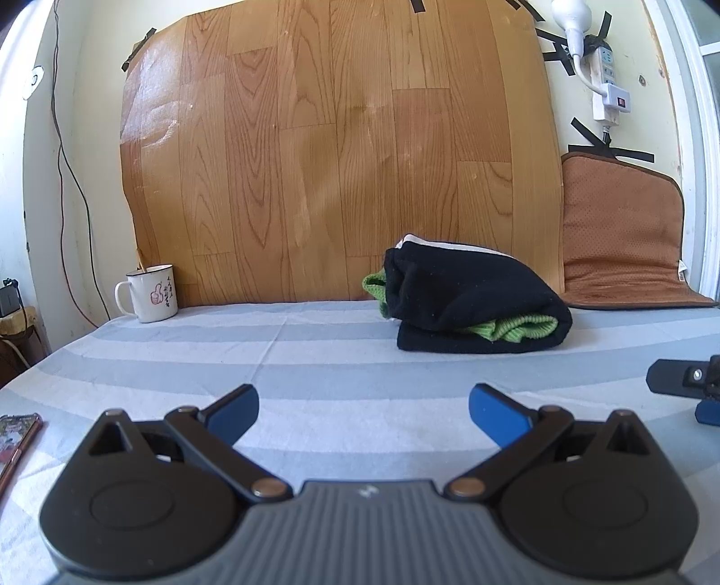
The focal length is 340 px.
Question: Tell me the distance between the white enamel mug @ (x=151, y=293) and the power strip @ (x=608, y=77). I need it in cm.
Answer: The segment joining the white enamel mug @ (x=151, y=293) and the power strip @ (x=608, y=77) has a length of 87.2 cm.

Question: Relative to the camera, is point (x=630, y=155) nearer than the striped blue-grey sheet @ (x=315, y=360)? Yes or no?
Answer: No

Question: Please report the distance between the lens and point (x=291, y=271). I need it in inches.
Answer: The distance between the lens and point (x=291, y=271) is 21.0 in.

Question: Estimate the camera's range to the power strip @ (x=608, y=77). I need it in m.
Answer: The distance between the lens and the power strip @ (x=608, y=77) is 0.371 m.

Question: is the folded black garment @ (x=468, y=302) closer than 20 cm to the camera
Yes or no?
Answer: No

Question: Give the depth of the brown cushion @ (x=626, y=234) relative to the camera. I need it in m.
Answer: From the viewpoint of this photo, the brown cushion @ (x=626, y=234) is 0.477 m away.

